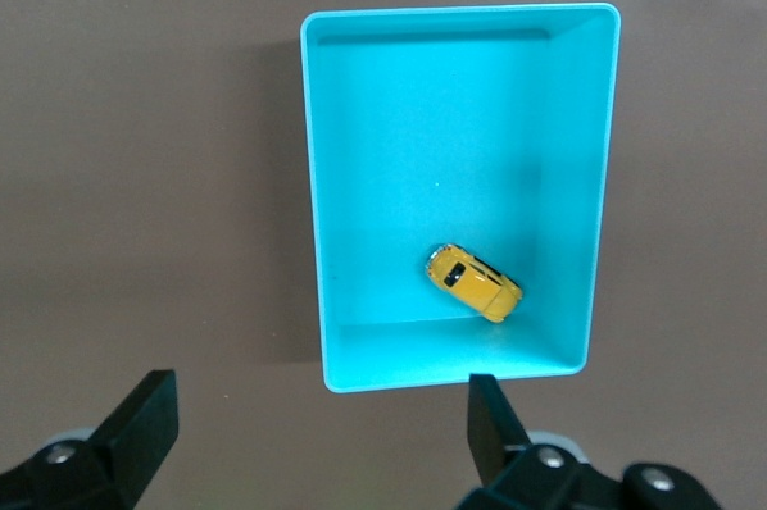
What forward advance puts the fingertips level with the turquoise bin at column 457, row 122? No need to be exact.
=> The turquoise bin lies ahead of the gripper tips, along the gripper axis, by 334 mm.
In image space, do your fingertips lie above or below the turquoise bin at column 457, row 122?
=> In the frame, the fingertips are below the turquoise bin at column 457, row 122.
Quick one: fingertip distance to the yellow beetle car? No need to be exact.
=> The straight-line distance between the gripper tips and the yellow beetle car is 342 mm.
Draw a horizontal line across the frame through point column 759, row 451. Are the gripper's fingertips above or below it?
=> The gripper's fingertips appear above point column 759, row 451 in the frame.
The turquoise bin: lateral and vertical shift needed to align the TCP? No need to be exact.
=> In the plane at right angles to the fingers, the tool must move to align with the turquoise bin by 109 mm to the right and 102 mm up.
